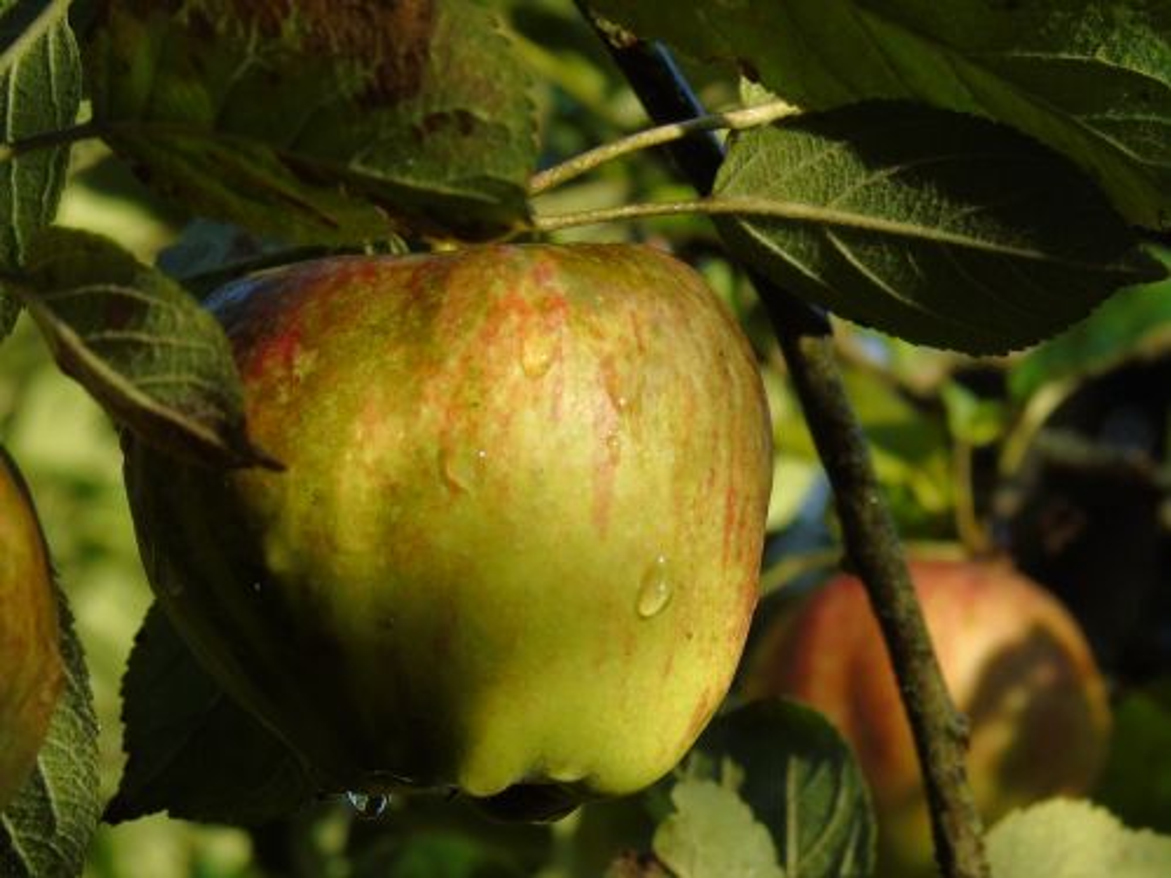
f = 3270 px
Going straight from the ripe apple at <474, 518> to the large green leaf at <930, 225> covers 7.3cm.
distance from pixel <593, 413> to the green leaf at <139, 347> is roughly 7.1cm
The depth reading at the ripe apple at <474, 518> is 39.3cm.
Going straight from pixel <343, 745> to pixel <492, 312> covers 5.7cm.
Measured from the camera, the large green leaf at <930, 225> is 41.8cm away.
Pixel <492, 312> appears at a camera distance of 40.3cm.
